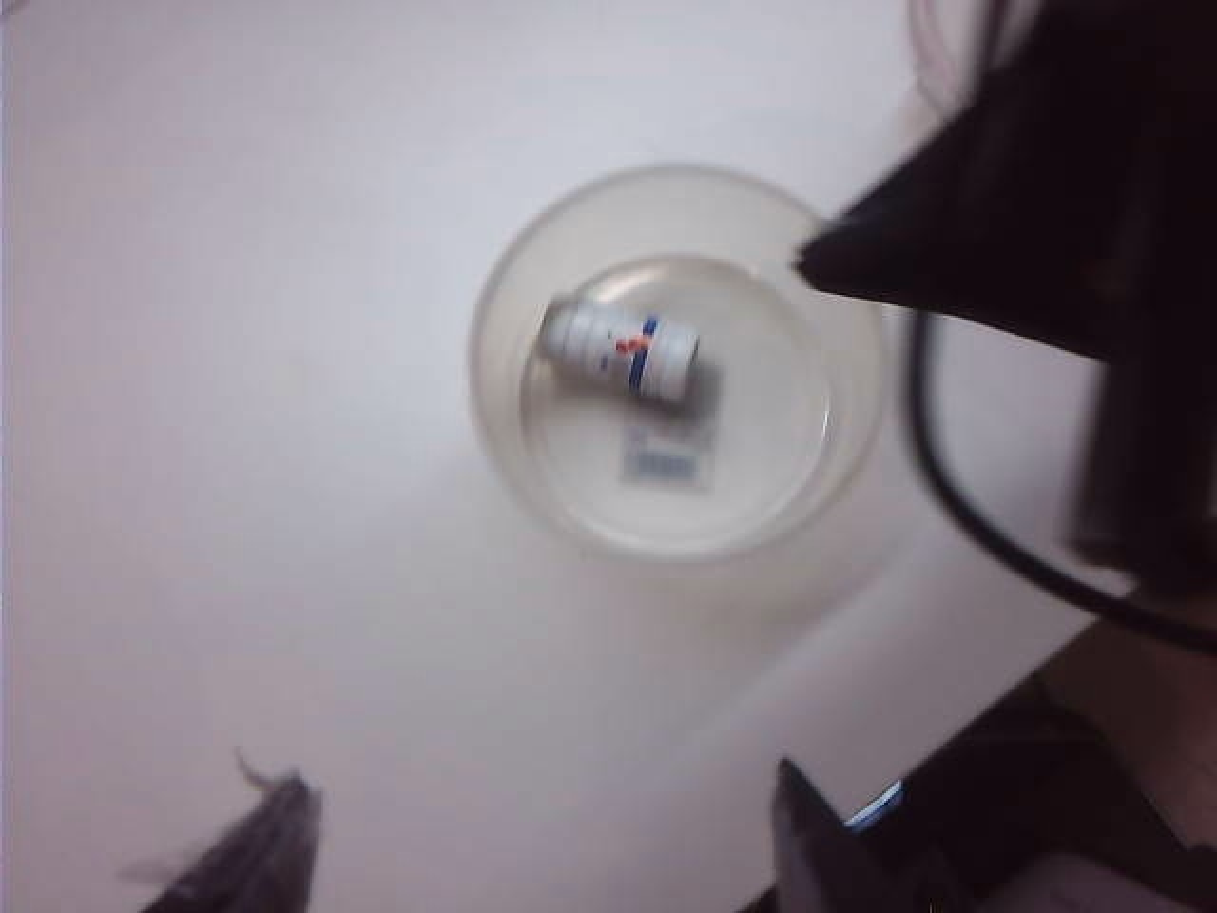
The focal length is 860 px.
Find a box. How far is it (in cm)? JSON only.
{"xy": [676, 360], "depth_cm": 34.9}
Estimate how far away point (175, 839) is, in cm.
36.8
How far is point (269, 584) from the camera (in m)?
0.380
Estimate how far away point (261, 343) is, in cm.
39.4
